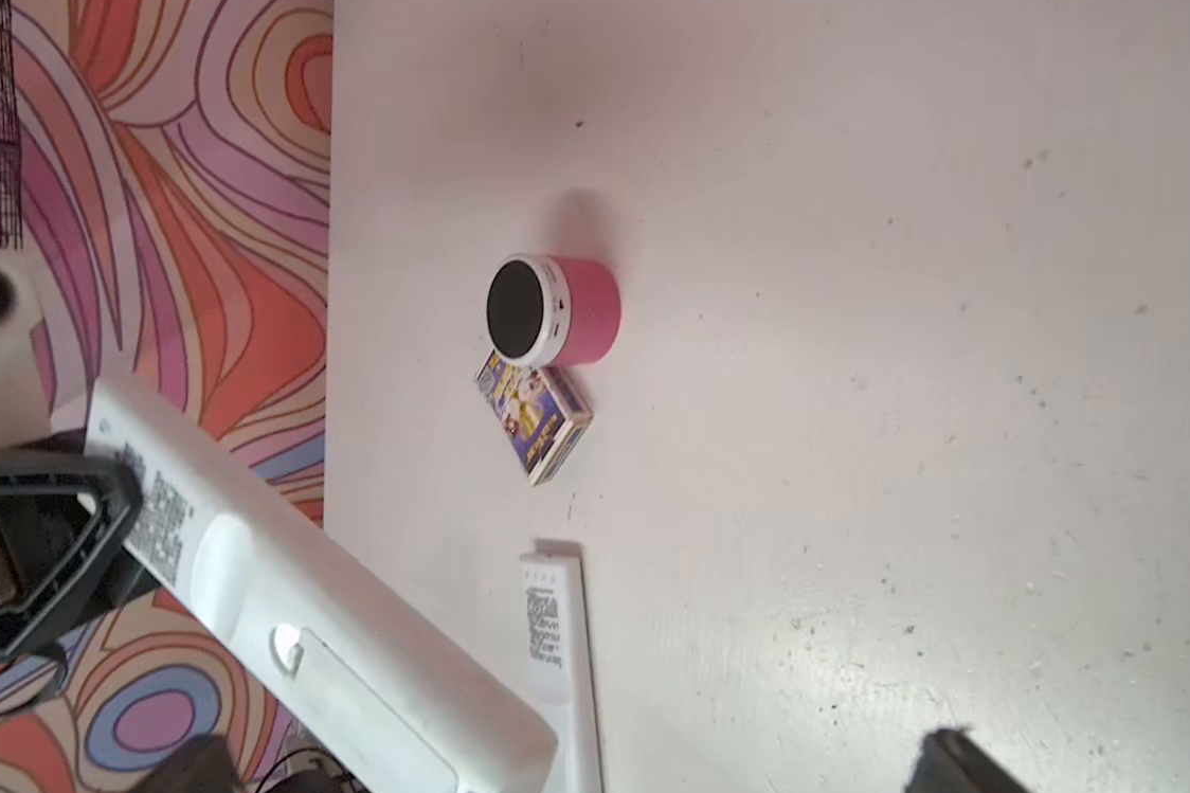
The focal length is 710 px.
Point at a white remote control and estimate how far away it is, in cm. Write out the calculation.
Pixel: (343, 646)
Endpoints: (248, 670), (357, 560)
Apparent size = √((357 − 248)² + (670 − 560)²) = 155 px
True size ≈ 4.4 cm
Distance from the camera = focal length × true size / apparent size = 710 × 4.4 / 155 = 20.2 cm
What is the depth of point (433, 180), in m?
0.579
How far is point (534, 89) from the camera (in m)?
0.481
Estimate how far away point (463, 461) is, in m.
0.554
